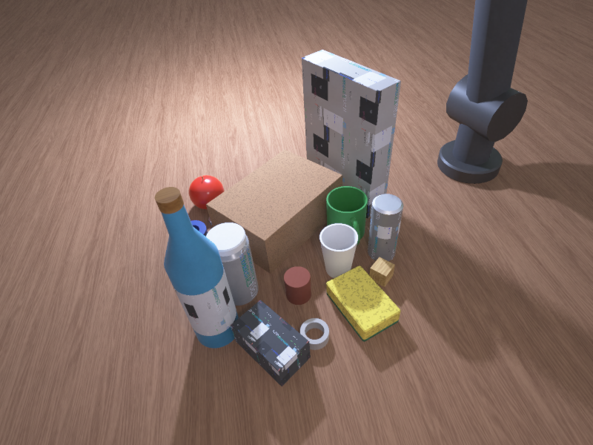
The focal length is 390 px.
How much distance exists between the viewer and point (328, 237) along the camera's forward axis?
0.723m

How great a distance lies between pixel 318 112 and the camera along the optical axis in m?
0.801

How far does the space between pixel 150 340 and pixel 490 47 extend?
789 mm

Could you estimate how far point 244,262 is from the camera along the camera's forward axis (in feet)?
2.085

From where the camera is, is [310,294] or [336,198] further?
[336,198]

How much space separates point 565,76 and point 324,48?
82.6 centimetres

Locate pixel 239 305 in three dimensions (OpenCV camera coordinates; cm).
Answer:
(-10.1, 14.7, 70.0)

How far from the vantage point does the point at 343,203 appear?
821 mm

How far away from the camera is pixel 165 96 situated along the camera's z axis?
1.321m

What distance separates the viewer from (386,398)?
0.577m

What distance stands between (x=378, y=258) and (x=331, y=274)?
9.1 centimetres

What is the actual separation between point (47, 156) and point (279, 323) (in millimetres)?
894

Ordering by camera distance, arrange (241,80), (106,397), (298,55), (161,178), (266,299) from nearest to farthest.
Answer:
(106,397)
(266,299)
(161,178)
(241,80)
(298,55)

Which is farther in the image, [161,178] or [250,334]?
[161,178]

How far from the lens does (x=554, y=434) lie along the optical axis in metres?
0.529

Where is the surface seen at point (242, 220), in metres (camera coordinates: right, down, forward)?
(-0.100, -0.003, 0.729)

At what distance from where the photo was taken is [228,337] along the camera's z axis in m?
0.644
